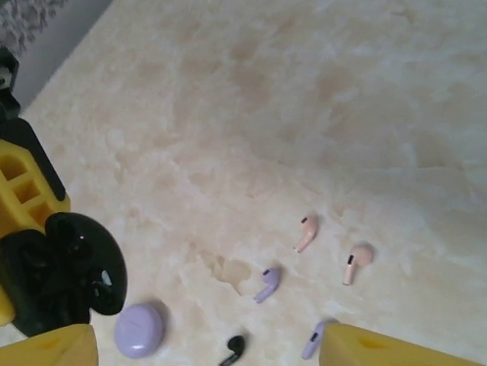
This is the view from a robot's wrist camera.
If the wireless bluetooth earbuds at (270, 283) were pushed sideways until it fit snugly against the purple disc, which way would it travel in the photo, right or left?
left

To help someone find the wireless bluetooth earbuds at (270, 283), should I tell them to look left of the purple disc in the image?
no

